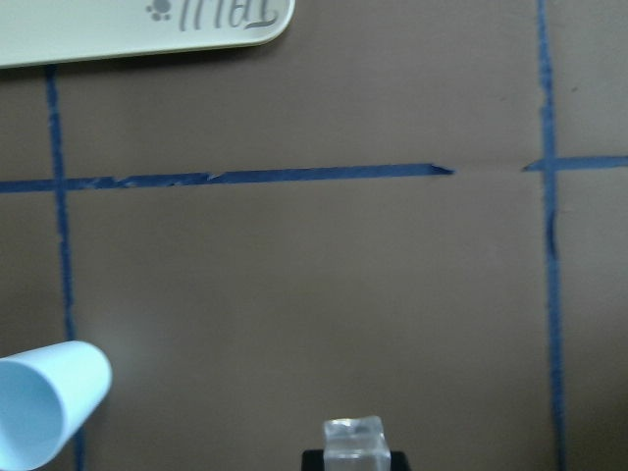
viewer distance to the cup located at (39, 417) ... 13.9 in.
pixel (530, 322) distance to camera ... 14.1 in.
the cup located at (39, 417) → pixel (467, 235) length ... 14.4 in.
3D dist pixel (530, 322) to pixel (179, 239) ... 11.4 in.
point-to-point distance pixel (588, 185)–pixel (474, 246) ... 3.9 in.
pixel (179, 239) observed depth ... 14.6 in.
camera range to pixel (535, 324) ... 14.1 in.
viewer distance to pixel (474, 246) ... 14.1 in.
